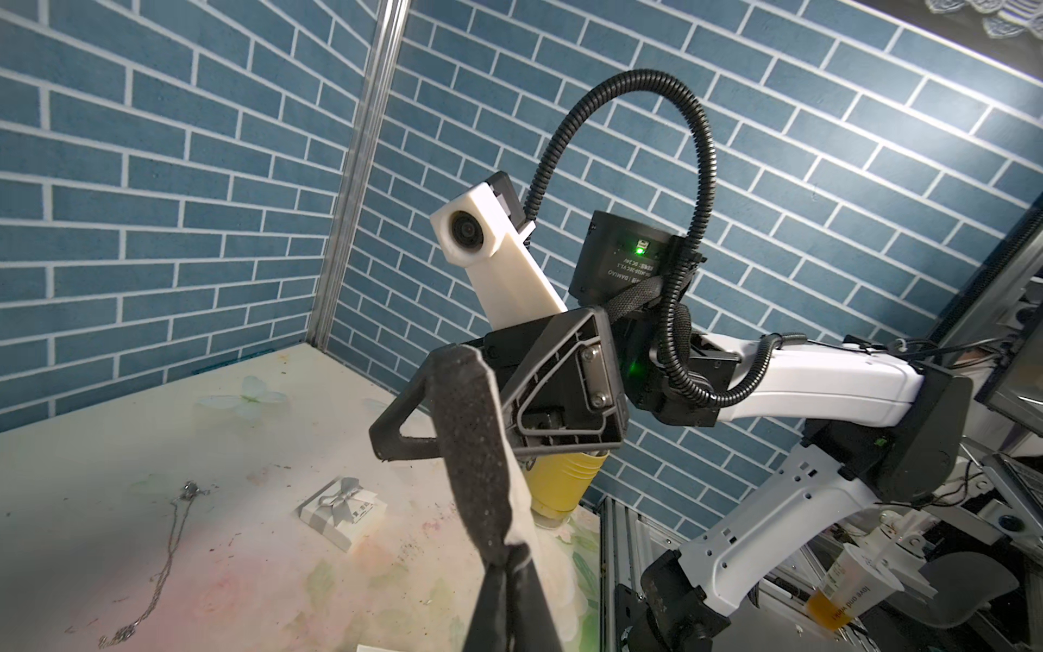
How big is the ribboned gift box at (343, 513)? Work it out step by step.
Physical size ≈ 8.4 cm
Edges: (321, 488), (365, 536)
Size in pixels = √((365 − 321)² + (536 − 488)²) = 65 px
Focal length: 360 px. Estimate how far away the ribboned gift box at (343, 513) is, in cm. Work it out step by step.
Distance = focal length × physical size / size in pixels = 360 × 8.4 / 65 = 46.5 cm
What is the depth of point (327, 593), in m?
0.391
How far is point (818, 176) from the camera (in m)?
0.561
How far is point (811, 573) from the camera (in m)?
0.812
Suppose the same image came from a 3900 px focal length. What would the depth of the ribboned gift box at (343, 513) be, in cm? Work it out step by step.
Distance = focal length × physical size / size in pixels = 3900 × 8.4 / 65 = 504.0 cm
